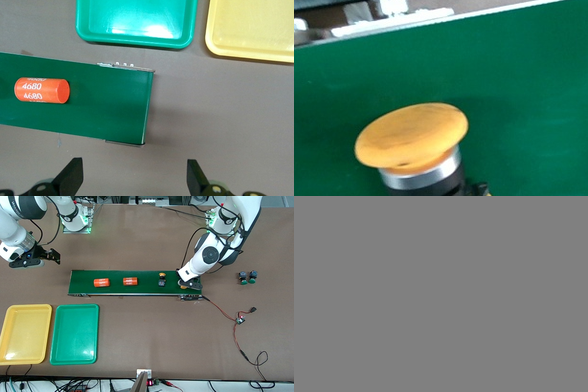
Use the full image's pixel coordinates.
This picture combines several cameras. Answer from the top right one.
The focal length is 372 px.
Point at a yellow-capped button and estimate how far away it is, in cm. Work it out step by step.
Location: (421, 166)
Edges: (357, 158), (467, 122)
Apparent span = sqrt((467 - 357)^2 + (158 - 122)^2) = 116 px
Real span: about 3.9 cm
Distance = focal length * real span / apparent span = 372 * 3.9 / 116 = 12.5 cm
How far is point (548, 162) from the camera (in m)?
0.165
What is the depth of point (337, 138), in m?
0.149
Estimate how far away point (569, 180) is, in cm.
16.9
